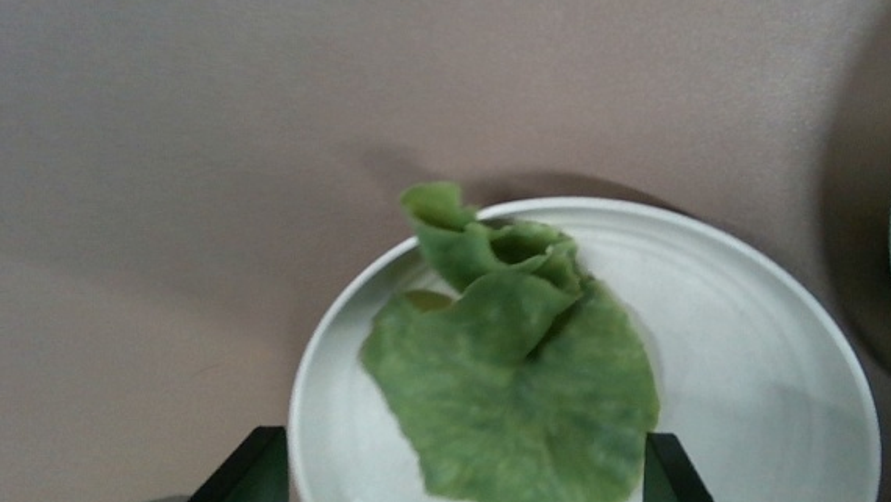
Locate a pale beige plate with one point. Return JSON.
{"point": [751, 366]}
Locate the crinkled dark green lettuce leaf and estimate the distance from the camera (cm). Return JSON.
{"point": [513, 393], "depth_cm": 21.2}
